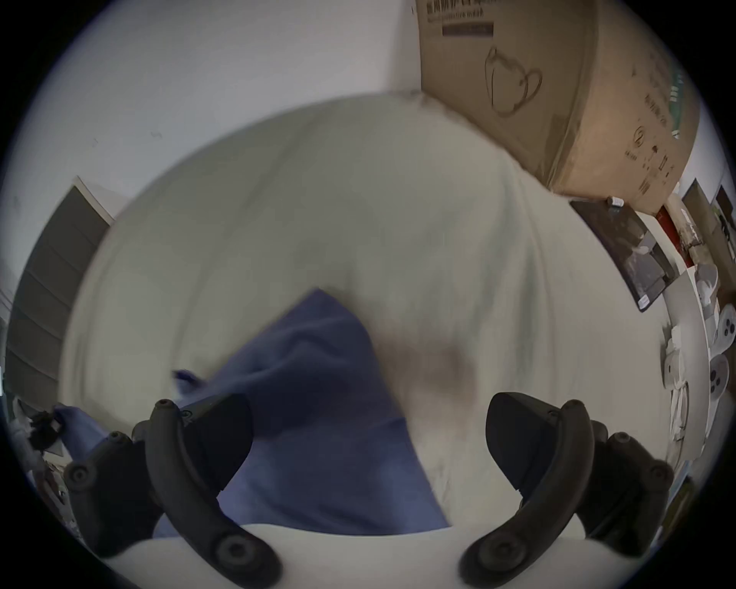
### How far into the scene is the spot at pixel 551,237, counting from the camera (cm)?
11.7 cm, roughly.

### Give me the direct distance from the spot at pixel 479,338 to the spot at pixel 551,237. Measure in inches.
My estimate is 4.1 in.

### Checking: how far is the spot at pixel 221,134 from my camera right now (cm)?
37.4 cm or so.

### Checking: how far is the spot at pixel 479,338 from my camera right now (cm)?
9.3 cm from the camera.

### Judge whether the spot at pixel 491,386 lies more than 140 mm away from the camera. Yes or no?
no

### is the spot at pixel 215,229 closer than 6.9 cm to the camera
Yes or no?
no

